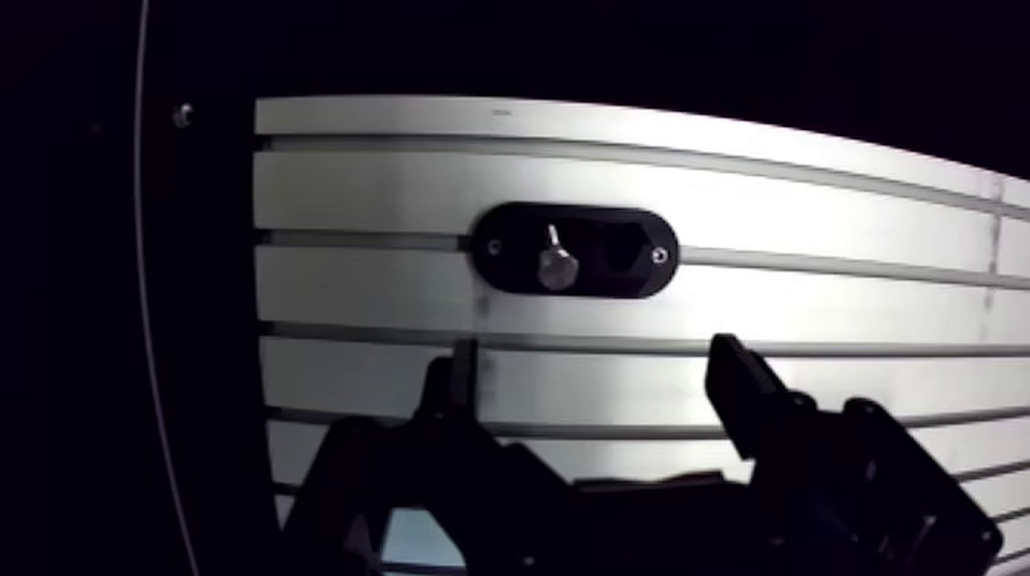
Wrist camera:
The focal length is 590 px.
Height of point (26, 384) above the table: 0.000 meters
